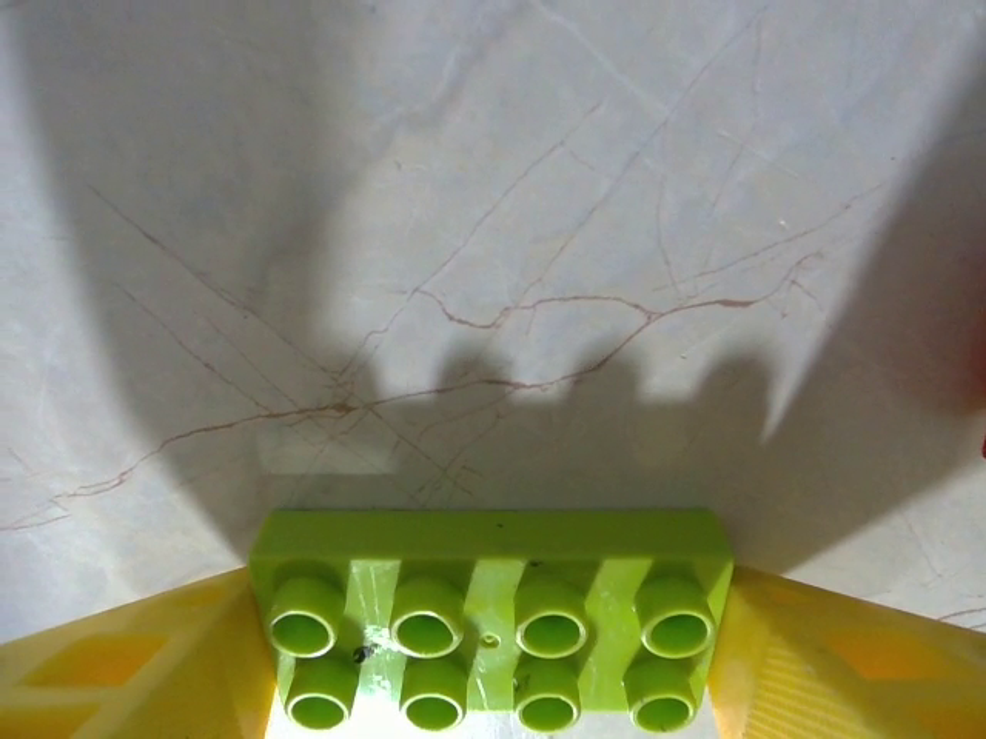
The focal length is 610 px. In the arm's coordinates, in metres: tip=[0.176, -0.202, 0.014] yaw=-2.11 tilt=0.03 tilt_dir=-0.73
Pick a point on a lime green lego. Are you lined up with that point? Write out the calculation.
Lime green lego: at (490, 616)
Where the gripper would land: (489, 600)
Error right in the image ≈ 0.000 m
Error up in the image ≈ 0.004 m
Image right, in the arm's axes = (cos(yaw), sin(yaw)) = (cos(-2.11), sin(-2.11)) = (-0.513, -0.858)
Image up, in the arm's axes = (-sin(yaw), cos(yaw)) = (0.858, -0.513)
Move = error right * image right + error up * image up = 0.000 * (-0.513, -0.858) + 0.004 * (0.858, -0.513) = (0.003, -0.002) m
Goal = tip + move = (0.176, -0.202) + (0.003, -0.002) = (0.179, -0.204) m
Distance to move = sqrt(0.003^2 + (-0.002)^2) = 0.004 m
Lined up (within 0.02 m)? 0.004 < 0.02, so yes
